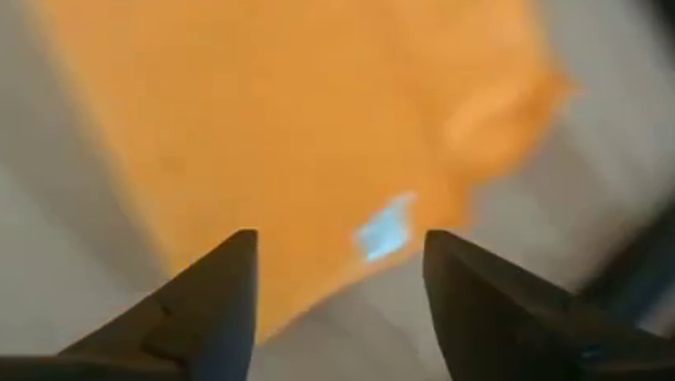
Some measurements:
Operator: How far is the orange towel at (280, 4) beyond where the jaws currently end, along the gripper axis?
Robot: 10.0 centimeters.
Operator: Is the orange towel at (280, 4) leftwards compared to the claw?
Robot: Yes.
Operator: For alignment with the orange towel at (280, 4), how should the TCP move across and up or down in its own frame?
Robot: 1.5 centimeters left, 4.1 centimeters up.
